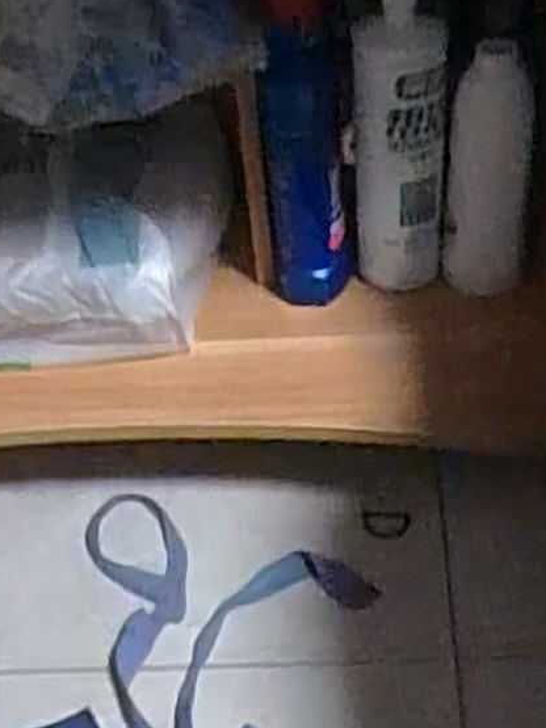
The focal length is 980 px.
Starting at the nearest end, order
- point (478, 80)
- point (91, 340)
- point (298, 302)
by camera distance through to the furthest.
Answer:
point (478, 80), point (91, 340), point (298, 302)

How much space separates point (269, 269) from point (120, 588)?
1.017ft

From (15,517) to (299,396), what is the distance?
29.6 cm

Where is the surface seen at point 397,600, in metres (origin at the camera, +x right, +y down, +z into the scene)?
(0.104, 0.198, 0.808)

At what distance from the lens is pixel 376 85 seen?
749 mm

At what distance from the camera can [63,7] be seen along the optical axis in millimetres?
666

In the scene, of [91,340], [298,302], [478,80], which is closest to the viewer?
[478,80]

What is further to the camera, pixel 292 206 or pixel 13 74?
pixel 292 206

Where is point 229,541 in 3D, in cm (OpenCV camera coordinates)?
(-3.9, 16.1, 89.0)

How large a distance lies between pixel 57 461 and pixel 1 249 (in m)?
0.218

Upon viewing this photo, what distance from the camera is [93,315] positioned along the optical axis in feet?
2.590

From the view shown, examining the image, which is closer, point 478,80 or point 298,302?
point 478,80

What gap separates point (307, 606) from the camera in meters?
0.807

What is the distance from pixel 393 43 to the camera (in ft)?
2.359

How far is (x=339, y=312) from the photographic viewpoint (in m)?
0.860

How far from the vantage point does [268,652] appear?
0.787 meters

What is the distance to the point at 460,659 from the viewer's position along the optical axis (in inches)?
29.70

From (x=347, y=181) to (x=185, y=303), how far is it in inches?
6.63

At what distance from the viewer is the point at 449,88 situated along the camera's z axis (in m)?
0.744

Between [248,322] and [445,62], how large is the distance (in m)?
0.276

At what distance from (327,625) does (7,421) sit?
311mm

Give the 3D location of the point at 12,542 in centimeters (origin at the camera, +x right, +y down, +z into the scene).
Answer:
(-22.9, 15.8, 88.3)

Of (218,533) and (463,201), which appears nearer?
(463,201)
